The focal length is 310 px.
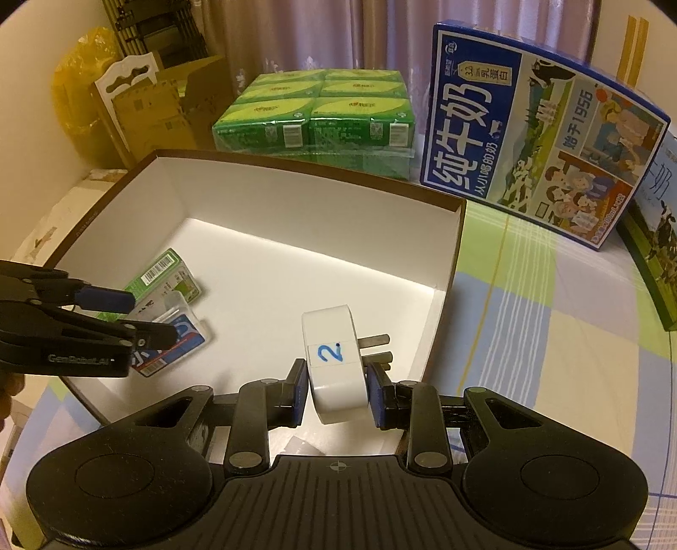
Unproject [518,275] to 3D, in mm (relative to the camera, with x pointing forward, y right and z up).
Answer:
(322, 204, 19)

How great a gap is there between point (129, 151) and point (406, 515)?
56.60 inches

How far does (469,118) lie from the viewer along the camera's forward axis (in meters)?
0.302

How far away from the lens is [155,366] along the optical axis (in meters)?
0.264

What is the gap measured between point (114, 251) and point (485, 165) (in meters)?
0.457

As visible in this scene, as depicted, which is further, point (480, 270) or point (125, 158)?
point (125, 158)

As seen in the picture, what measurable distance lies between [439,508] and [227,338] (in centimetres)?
28.2

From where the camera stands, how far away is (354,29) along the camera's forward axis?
0.982m

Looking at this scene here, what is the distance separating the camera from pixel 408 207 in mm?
246

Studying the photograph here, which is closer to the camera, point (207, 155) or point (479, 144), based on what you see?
point (207, 155)

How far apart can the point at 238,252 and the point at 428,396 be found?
0.315m

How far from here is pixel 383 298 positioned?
31.1 centimetres

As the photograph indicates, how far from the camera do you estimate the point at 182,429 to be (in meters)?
0.064

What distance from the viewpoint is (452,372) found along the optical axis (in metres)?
0.265

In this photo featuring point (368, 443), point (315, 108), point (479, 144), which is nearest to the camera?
point (368, 443)

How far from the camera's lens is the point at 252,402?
0.274 ft

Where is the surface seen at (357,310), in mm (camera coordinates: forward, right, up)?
(305, 18, -18)

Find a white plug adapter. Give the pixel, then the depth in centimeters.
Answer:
[334, 360], 13.5 centimeters
